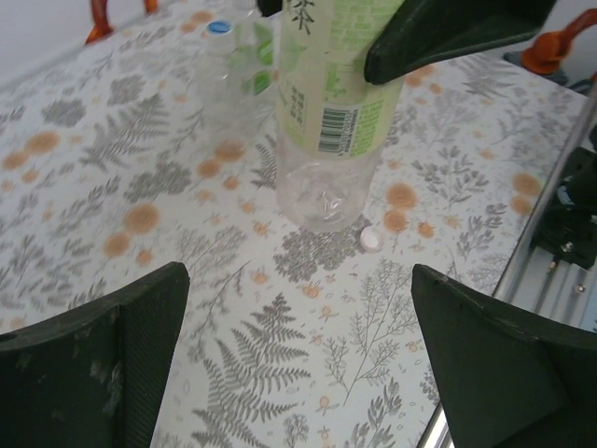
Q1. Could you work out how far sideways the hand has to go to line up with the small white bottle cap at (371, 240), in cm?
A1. right: 8.8cm

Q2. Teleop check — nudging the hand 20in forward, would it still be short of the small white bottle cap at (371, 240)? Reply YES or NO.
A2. NO

